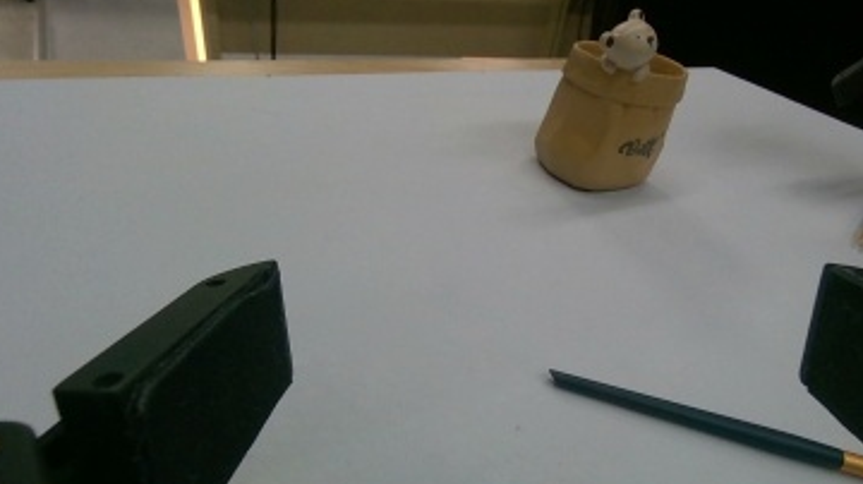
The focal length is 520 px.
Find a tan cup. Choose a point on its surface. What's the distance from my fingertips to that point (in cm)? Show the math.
Where the fingertips would meet: at (537, 279), depth ≈ 11.2 cm
Tan cup: at (598, 144), depth ≈ 31.4 cm
Forward = object depth − fingertip depth = 31.4 − 11.2 = 20.2 cm
Right of the fingertips ≈ 5.4 cm
Down from the fingertips ≈ -7.8 cm
Distance = √(forward² + right² + down²) = √(20.2² + 5.4² + (-7.8)²) = 22.3 cm
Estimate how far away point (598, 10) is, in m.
1.638
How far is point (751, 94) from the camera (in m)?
0.618
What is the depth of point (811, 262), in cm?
31.7
